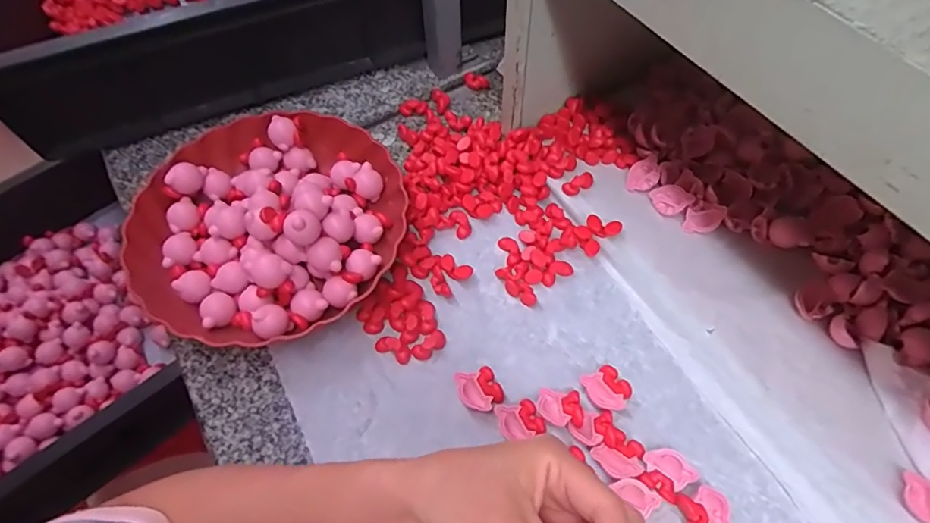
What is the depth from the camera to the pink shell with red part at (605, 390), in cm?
42.6
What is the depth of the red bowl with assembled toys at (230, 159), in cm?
47.6
